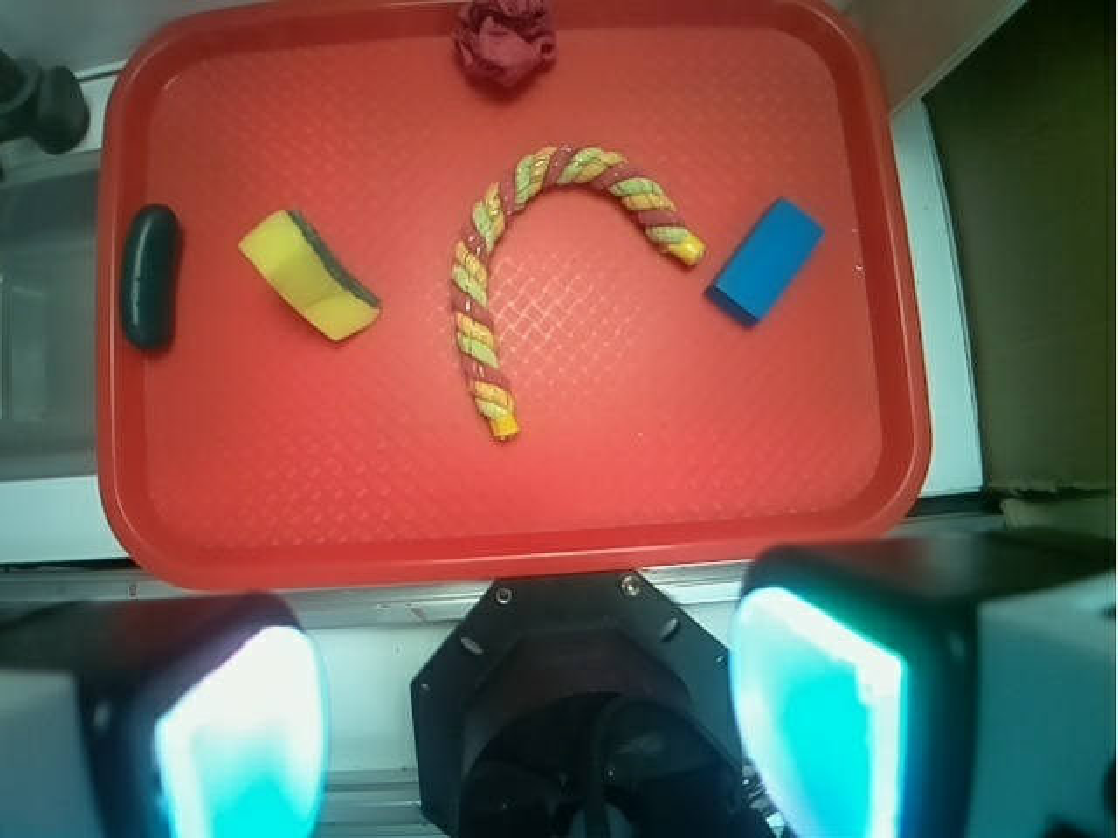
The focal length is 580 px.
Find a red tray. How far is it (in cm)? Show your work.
Pixel: (526, 507)
Opposite edges: (98, 303), (910, 264)
Apparent span = sqrt((910 - 98)^2 + (303 - 264)^2) = 813 px
Real span: about 40.3 cm
Depth = focal length * real span / apparent span = 580 * 40.3 / 813 = 28.8 cm
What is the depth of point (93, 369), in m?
0.29
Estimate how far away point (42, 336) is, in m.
0.29
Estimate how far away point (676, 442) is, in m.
0.28
